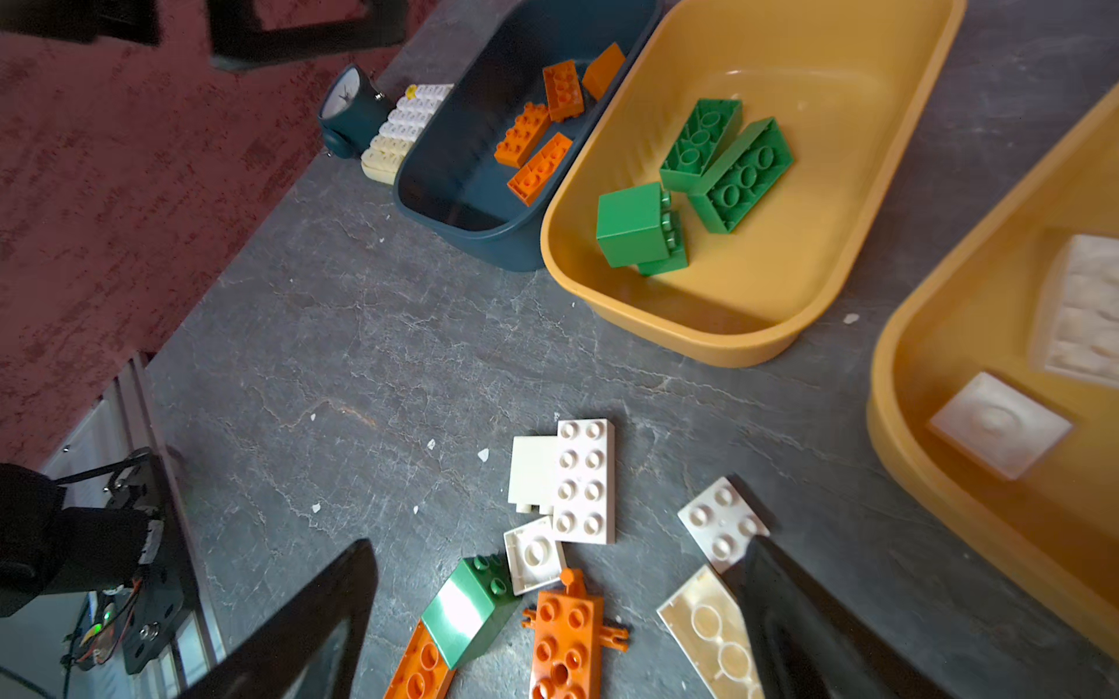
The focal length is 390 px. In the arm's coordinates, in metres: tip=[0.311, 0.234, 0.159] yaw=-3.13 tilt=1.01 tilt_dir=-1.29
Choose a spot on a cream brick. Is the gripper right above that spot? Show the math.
Cream brick: pixel (709, 630)
Spot straight below the gripper: (658, 569)
Error right in the image: about 0.023 m
Error up in the image: about -0.023 m
Image right, in the arm's axes = (cos(yaw), sin(yaw)) = (cos(-3.13), sin(-3.13)) = (-1.000, -0.012)
Image up, in the arm's axes = (-sin(yaw), cos(yaw)) = (0.012, -1.000)
Move = error right * image right + error up * image up = 0.023 * (-1.000, -0.012) + (-0.023) * (0.012, -1.000) = (-0.023, 0.023) m
New position = tip + move = (0.311, 0.234) + (-0.023, 0.023) = (0.288, 0.257) m
Distance to move = sqrt((-0.023)^2 + 0.023^2) = 0.033 m
Lined up (within 0.02 m)? 0.033 >= 0.02, so no
